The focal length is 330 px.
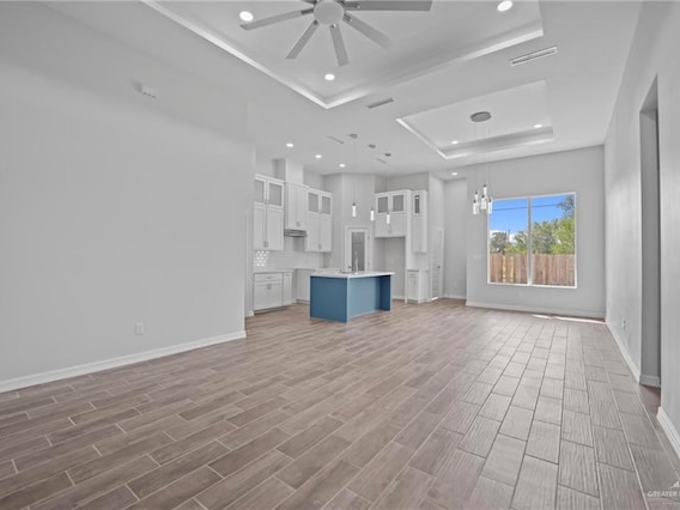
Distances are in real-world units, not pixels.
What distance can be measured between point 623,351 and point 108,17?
6.69 meters

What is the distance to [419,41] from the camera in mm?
3733

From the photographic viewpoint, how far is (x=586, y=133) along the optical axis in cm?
614

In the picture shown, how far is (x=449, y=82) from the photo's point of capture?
435cm

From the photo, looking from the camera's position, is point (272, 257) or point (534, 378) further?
point (272, 257)

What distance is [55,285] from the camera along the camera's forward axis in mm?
3053

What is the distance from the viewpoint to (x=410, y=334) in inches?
198

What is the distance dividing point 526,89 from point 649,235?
2749 mm

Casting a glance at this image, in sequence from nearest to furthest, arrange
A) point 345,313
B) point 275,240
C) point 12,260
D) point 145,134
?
point 12,260
point 145,134
point 345,313
point 275,240

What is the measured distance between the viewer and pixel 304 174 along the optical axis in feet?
29.8

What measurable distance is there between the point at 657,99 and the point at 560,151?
4.82m

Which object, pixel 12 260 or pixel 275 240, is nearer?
pixel 12 260

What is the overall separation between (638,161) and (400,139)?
391 centimetres

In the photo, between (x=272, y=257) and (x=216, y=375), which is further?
(x=272, y=257)

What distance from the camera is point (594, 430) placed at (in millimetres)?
2309

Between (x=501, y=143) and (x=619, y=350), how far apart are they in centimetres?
450

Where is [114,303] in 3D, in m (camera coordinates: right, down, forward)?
(-2.38, 0.51, 3.45)

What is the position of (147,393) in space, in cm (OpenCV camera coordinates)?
(-165, 118, 281)

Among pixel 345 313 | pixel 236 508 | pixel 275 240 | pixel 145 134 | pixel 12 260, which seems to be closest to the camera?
pixel 236 508

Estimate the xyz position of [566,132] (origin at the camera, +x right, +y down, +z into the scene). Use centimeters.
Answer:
(408, -221, 609)

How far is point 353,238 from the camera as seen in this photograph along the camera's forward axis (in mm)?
9206

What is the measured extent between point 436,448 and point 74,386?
3.11m

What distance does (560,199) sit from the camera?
7211 millimetres
